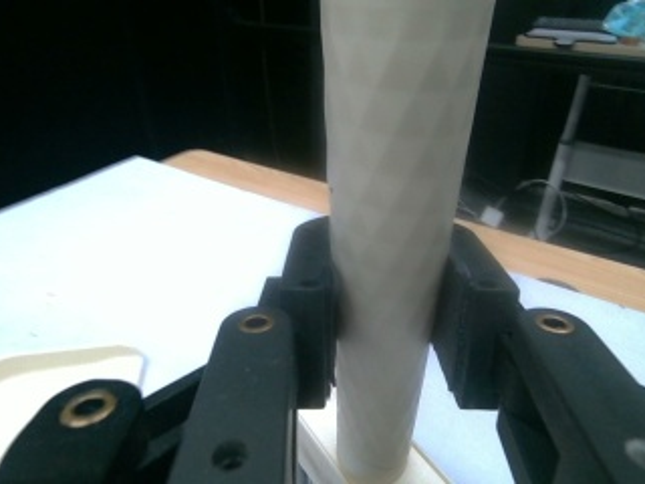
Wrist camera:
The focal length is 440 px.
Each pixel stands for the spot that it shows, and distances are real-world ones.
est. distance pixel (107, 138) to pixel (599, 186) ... 1567 mm
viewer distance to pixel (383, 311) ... 84 mm
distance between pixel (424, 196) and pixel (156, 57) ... 1429 mm
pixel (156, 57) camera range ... 1298 mm
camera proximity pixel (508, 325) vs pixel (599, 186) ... pixel (508, 325)
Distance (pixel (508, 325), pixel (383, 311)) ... 23 mm
